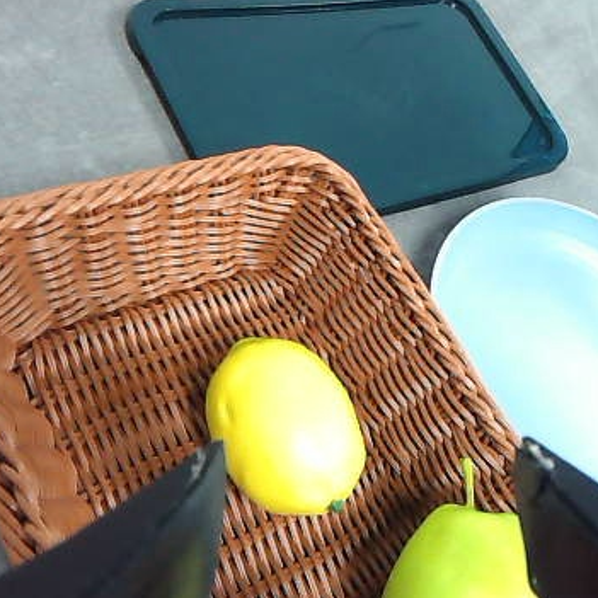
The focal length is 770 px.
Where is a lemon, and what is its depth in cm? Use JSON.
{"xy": [281, 414], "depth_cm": 29.5}
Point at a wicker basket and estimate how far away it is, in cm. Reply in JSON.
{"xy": [74, 312], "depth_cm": 33.4}
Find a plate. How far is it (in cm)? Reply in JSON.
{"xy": [595, 351], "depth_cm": 47.2}
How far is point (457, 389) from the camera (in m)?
0.343
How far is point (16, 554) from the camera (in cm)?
24.0
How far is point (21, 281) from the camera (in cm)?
31.0
